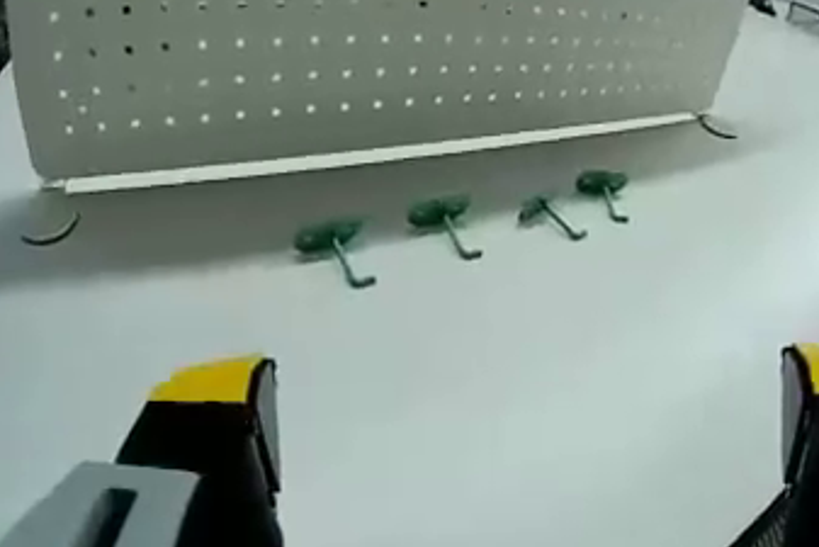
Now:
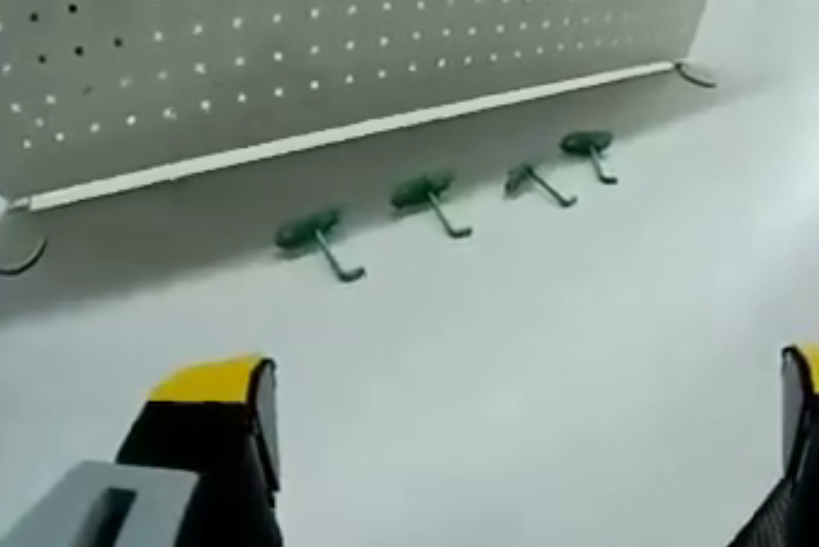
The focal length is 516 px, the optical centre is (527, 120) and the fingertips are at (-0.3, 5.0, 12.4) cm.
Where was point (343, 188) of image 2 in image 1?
[363, 203]
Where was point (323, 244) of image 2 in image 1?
[340, 252]
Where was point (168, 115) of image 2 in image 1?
[205, 120]
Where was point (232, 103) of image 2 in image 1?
[265, 115]
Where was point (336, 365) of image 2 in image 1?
[342, 368]
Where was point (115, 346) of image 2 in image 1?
[133, 322]
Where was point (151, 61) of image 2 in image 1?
[194, 68]
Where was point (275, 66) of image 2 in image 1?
[309, 85]
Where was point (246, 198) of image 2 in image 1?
[270, 203]
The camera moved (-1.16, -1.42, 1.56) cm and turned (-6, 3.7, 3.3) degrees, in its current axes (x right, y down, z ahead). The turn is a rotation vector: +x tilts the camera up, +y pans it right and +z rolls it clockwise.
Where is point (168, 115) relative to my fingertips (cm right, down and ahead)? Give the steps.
Same point in image 1: (205, 120)
Lens distortion: too large to triangulate
Depth by eye ≈ 26.6 cm
Right of the camera ≈ -22.5 cm
Down from the camera ≈ -0.3 cm
From the fingertips = (right, down, depth) - fingertips = (-22.5, -0.3, 26.6) - (-0.3, 5.0, 12.4) = (-22.2, -5.3, 14.2) cm
Would closing now pinch that exact spot? no
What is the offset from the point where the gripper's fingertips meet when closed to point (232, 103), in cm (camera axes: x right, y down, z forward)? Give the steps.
Same point in image 1: (265, 115)
Lens distortion: too large to triangulate
Depth by eye ≈ 29.4 cm
Right of the camera ≈ -19.1 cm
Down from the camera ≈ -1.1 cm
From the fingertips = (right, down, depth) - fingertips = (-19.1, -1.1, 29.4) - (-0.3, 5.0, 12.4) = (-18.8, -6.1, 17.0) cm
Would closing now pinch that exact spot? no
